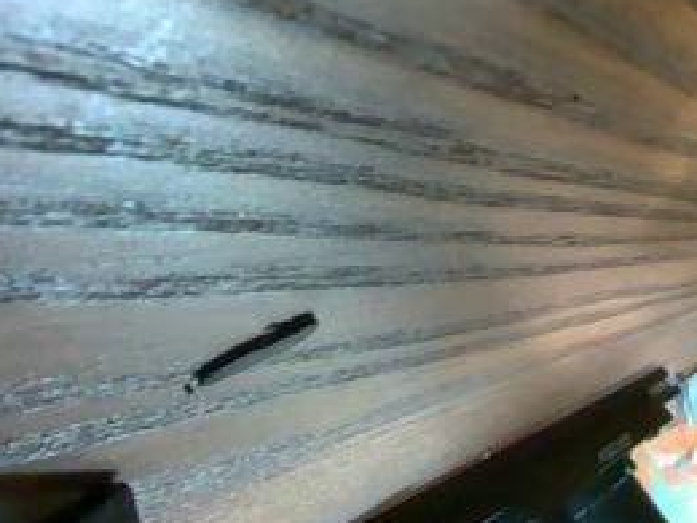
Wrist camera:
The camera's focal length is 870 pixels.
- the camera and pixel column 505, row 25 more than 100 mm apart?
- no
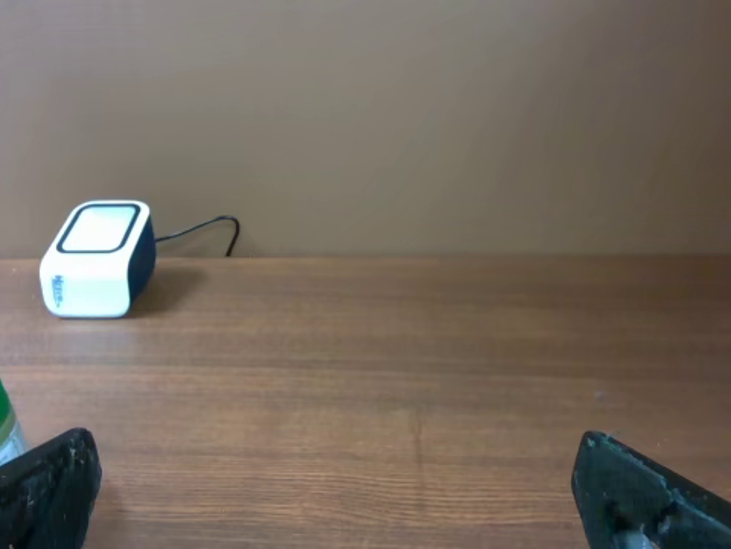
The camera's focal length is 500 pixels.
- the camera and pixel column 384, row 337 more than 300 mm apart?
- yes
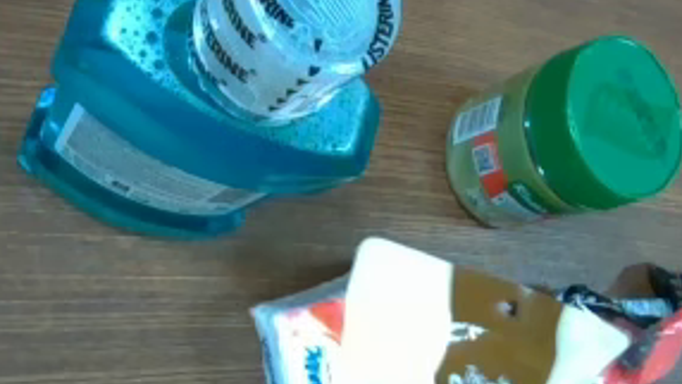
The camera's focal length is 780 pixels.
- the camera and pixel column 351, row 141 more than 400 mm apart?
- no
